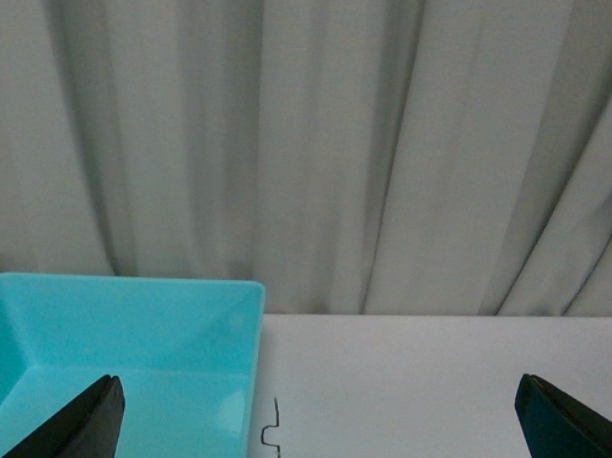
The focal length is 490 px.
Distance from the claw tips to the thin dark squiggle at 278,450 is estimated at 32.0 centimetres.
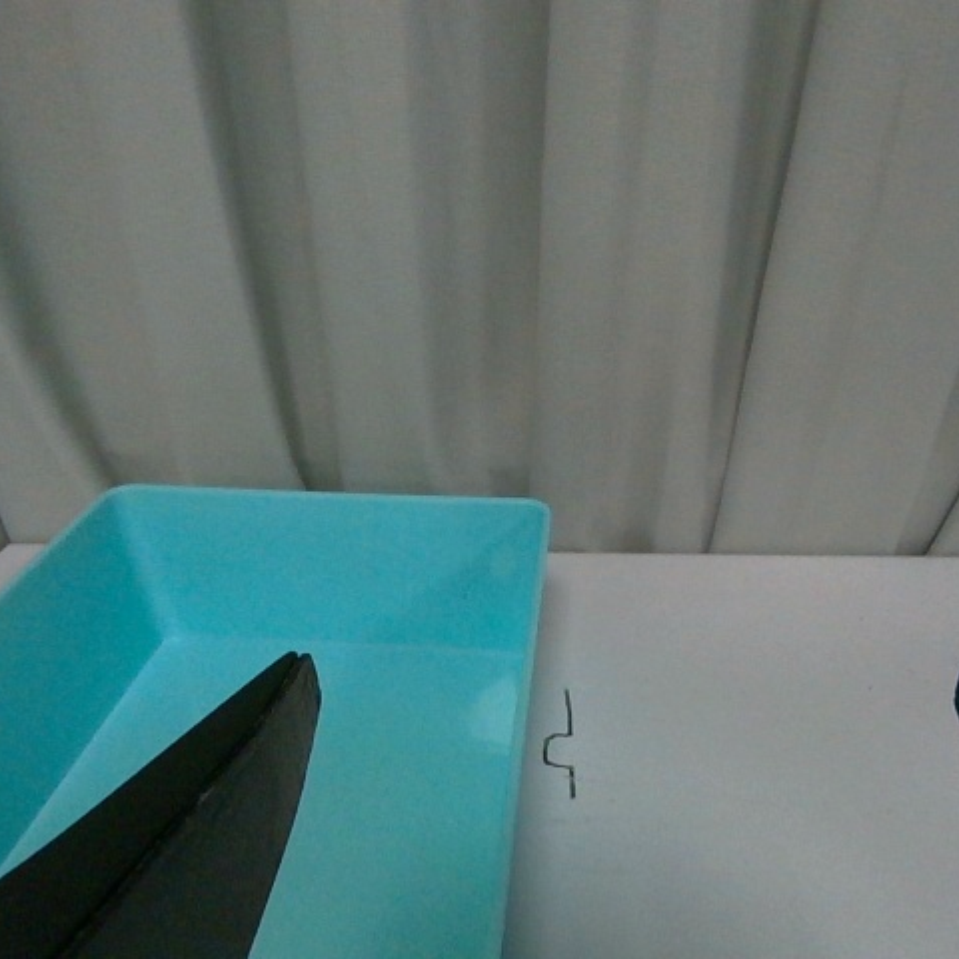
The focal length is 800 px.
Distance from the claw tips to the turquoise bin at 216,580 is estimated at 41.0 centimetres.
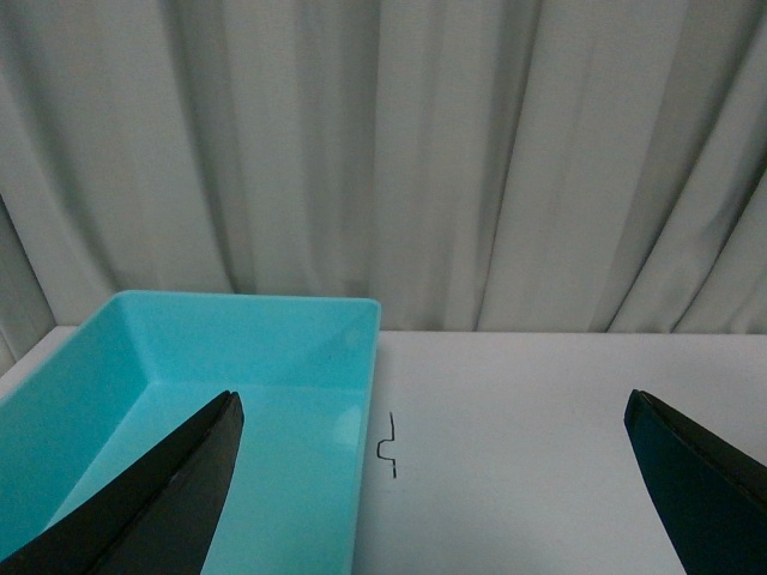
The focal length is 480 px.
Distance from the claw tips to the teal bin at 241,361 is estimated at 38.7 centimetres.
